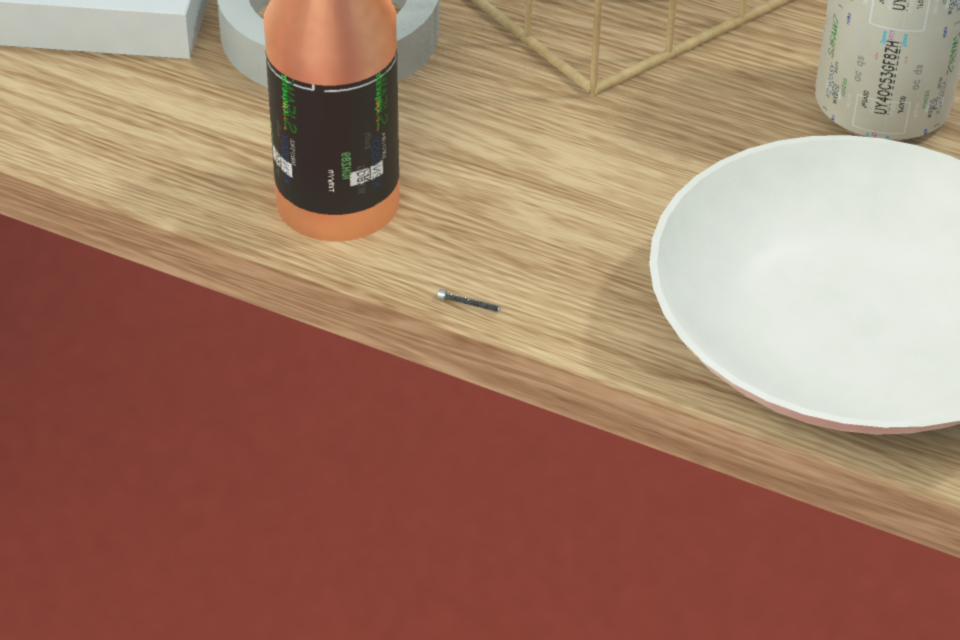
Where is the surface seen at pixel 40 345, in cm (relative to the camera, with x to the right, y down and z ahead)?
(-37.2, 2.2, 185.8)

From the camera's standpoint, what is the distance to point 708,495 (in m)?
1.745

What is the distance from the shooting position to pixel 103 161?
3.190 ft

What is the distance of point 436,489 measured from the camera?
5.728 ft

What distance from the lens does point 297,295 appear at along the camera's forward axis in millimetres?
930

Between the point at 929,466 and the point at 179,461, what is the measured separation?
1009 millimetres

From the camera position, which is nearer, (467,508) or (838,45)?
(838,45)

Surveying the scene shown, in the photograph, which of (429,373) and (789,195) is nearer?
(789,195)

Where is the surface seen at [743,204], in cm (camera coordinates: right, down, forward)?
(11.1, -4.9, 92.3)

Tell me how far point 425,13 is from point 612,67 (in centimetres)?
9.1

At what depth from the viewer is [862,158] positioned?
931 millimetres

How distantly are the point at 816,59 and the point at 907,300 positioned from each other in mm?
170

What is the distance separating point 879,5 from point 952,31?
0.122 ft

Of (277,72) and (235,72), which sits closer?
(277,72)

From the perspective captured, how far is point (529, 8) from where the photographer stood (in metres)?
1.022

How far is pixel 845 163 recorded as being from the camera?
93.2 cm

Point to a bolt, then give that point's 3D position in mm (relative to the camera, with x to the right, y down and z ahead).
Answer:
(465,300), at (-6, -8, 906)

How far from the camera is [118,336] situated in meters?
1.867
